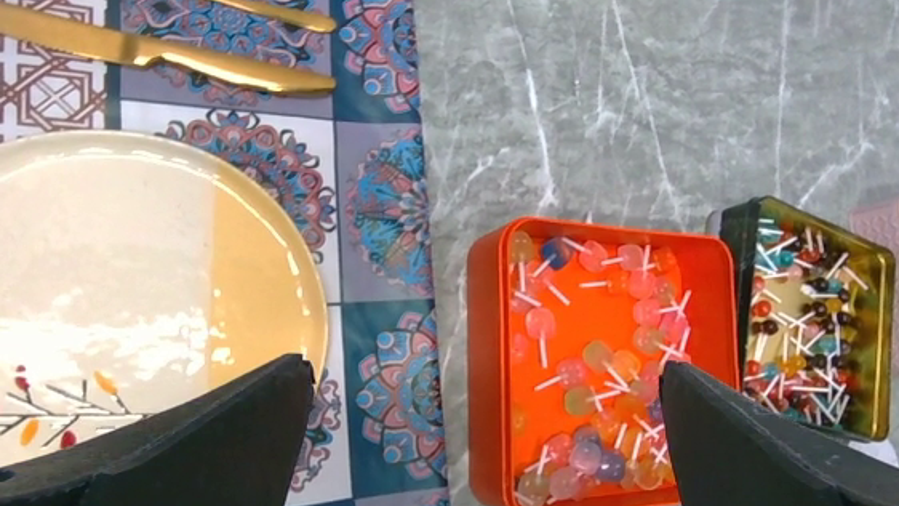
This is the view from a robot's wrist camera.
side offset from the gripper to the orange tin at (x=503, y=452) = 1 mm to the right.
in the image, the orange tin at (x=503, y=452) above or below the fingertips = Below.
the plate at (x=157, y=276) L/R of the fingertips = Left.
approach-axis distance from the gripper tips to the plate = 138 mm.
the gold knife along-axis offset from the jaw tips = 232 mm.
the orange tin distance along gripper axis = 82 mm.
